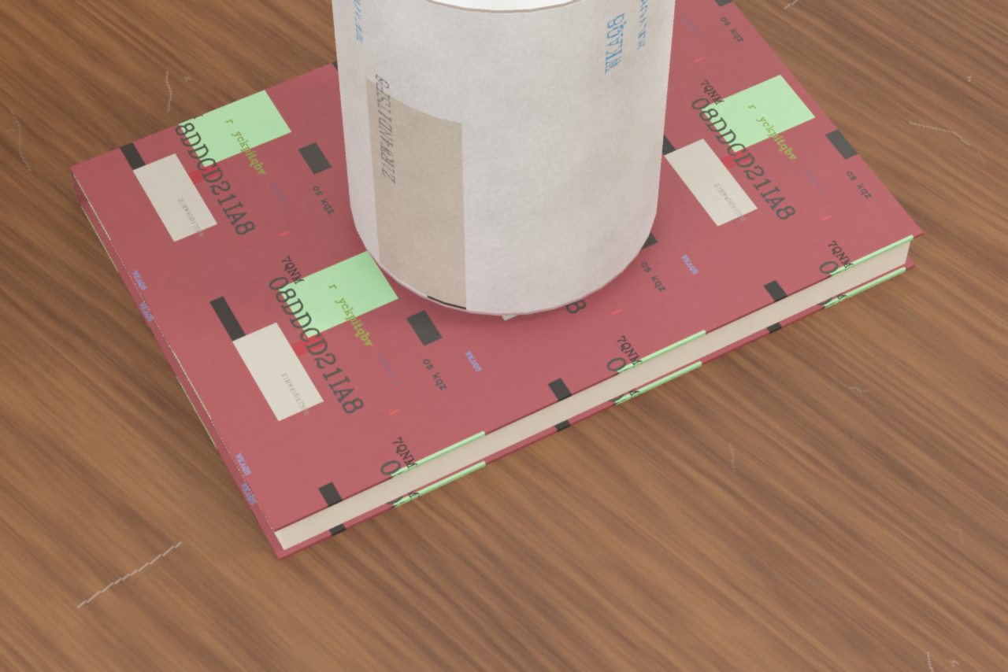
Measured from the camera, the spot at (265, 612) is 0.499 metres away.
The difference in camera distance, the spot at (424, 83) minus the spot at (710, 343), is -0.071 metres.
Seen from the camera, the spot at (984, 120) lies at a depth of 0.581 metres.
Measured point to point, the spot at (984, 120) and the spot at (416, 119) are 0.178 metres apart.
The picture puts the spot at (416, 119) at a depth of 0.474 metres.
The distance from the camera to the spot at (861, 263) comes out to 0.539 metres.
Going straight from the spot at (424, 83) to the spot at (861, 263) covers 0.131 metres.
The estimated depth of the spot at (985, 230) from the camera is 0.561 metres.
